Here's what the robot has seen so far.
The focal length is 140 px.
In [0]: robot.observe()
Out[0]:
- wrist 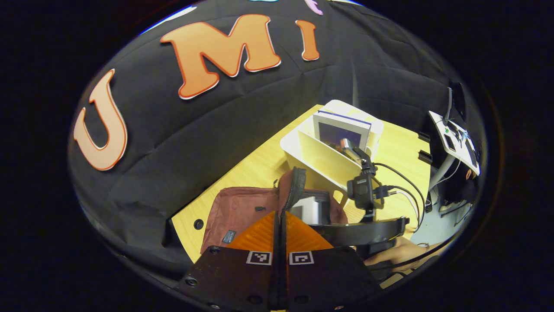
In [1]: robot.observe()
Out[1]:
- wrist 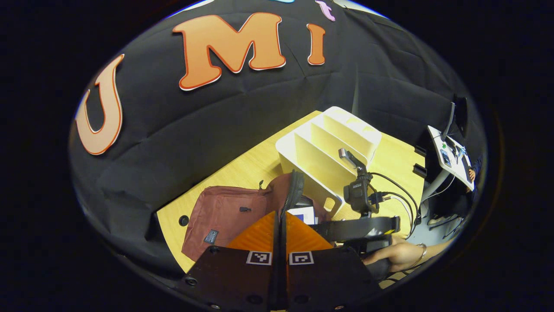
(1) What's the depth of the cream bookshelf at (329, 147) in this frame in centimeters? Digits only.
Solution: 42.9
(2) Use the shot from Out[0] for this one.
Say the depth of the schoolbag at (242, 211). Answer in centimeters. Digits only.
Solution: 34.2
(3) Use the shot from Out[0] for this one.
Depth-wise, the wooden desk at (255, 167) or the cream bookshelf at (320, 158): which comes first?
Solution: cream bookshelf
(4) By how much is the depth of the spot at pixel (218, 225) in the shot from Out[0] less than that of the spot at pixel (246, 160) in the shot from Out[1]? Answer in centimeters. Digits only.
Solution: 25.8
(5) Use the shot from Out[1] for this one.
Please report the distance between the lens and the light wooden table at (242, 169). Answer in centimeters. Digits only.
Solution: 54.8
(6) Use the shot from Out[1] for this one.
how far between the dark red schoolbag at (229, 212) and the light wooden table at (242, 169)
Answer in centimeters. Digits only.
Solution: 25.0
